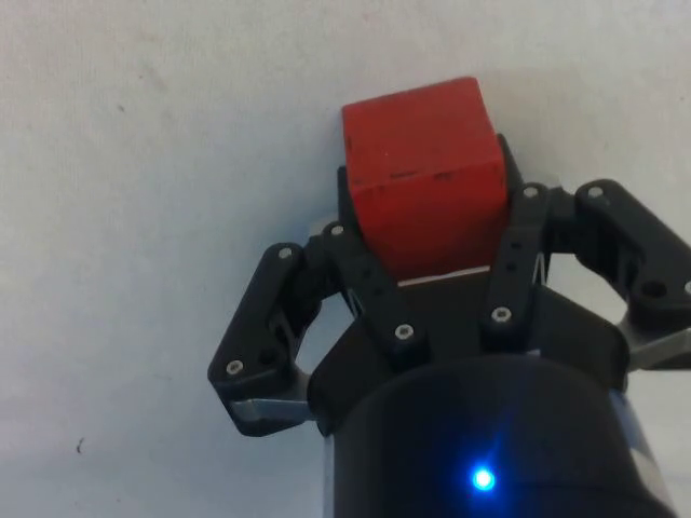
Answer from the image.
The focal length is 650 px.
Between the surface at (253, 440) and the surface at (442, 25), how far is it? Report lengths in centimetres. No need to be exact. 26 centimetres
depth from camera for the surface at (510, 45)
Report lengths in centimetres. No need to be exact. 23 centimetres
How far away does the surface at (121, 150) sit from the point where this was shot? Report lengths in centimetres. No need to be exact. 24 centimetres
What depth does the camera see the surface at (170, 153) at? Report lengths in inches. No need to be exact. 10 inches
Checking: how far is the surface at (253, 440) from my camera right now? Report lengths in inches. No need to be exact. 15 inches
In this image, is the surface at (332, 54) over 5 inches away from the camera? Yes
